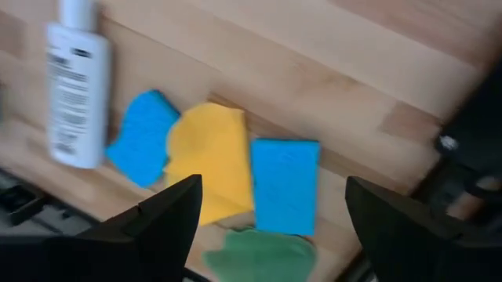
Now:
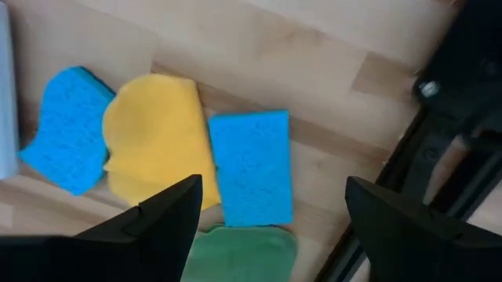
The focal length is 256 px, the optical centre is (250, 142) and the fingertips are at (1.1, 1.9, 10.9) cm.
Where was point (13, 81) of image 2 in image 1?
[109, 98]
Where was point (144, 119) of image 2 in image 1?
[200, 136]
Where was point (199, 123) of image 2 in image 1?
[243, 144]
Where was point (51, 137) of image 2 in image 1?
[129, 141]
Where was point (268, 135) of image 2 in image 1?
[299, 160]
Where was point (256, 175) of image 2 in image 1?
[286, 192]
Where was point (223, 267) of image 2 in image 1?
[250, 263]
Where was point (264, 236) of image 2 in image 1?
[288, 243]
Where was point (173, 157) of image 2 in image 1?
[219, 169]
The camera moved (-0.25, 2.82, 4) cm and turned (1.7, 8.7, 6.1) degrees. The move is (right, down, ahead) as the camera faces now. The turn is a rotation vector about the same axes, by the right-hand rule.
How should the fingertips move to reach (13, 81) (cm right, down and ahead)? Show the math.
Same point in image 1: (109, 98)
Lens distortion: small
With the camera's turn undone = (109, 98) rotated by (-1.7, -8.7, -6.1) degrees = (50, 121)
Shift in y = 121 − 81 = 40 px
Pixels from centre = 121 − 142 = -21 px
Depth = (focal length × move down − pixels from centre × move ahead) / shift = (256 × 2.82 − (-21) × 4) / 40 = (721.92 − (-84)) / 40 = 805.92 / 40 = 20.1 cm
Right of the camera ≈ -18.9 cm
Down from the camera ≈ -4.8 cm
Offset = (right, down, depth) − fingertips = (-18.9, -4.8, 20.1) − (1.1, 1.9, 10.9) = (-20.0, -6.7, 9.2) cm
Between the fingers? no
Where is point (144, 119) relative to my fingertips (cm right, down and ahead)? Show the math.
Same point in image 1: (200, 136)
Lens distortion: small
With the camera's turn undone = (200, 136) rotated by (-1.7, -8.7, -6.1) degrees = (158, 151)
Shift in y = 151 − 119 = 32 px
Pixels from centre = 151 − 142 = 9 px
Depth = (focal length × move down − pixels from centre × move ahead) / shift = (256 × 2.82 − 9 × 4) / 32 = (721.92 − 36) / 32 = 685.92 / 32 = 21.4 cm
Right of the camera = (x − centre x) × depth / focal length = (144 − 250) × 21.4 / 256 = -8.9 cm
Down from the camera = (y − centre y) × depth / focal length = (119 − 142) × 21.4 / 256 = -1.9 cm
Offset = (right, down, depth) − fingertips = (-8.9, -1.9, 21.4) − (1.1, 1.9, 10.9) = (-10.0, -3.8, 10.5) cm
Between the fingers? no
